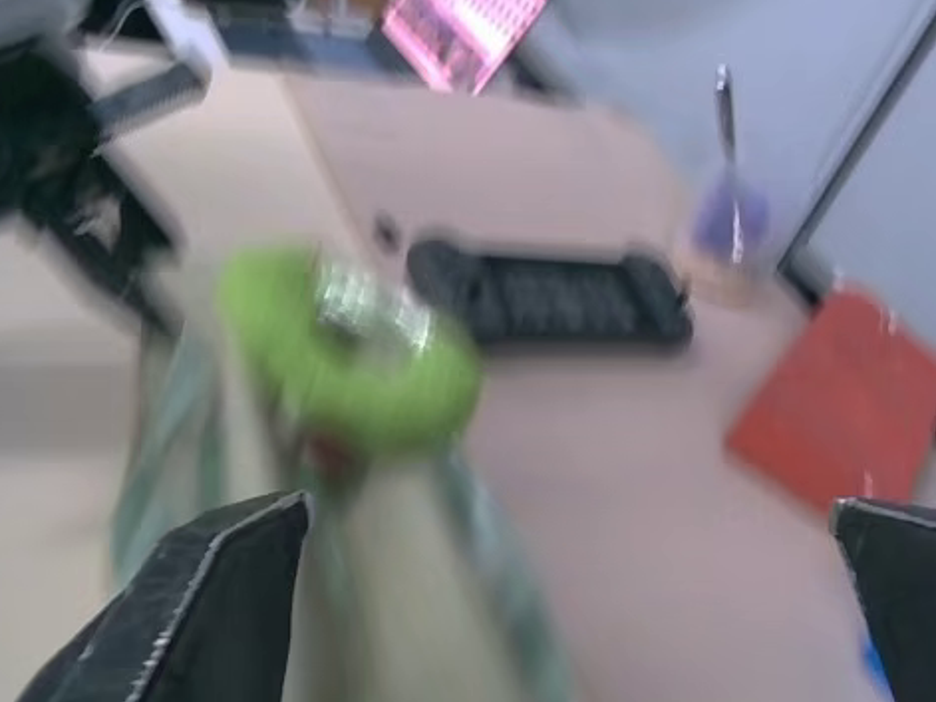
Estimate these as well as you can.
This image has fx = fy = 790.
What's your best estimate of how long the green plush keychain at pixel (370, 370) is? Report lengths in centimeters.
8 centimetres.
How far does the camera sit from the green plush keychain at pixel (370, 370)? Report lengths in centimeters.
21 centimetres.
